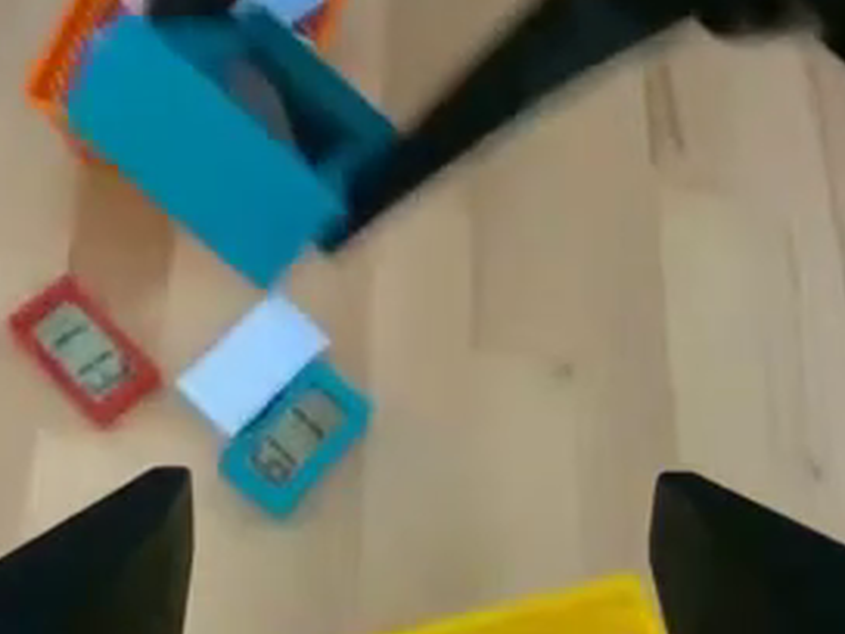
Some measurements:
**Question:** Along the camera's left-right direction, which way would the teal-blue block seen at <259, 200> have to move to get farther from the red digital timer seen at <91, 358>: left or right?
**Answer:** Right.

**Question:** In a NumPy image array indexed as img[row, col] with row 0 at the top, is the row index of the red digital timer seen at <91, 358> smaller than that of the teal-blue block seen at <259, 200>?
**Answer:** No.

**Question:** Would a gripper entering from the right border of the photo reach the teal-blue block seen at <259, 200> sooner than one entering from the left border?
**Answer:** No.

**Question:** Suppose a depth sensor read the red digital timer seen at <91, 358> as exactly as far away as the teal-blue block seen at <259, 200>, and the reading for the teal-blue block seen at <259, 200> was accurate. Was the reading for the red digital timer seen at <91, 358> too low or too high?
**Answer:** Too low.

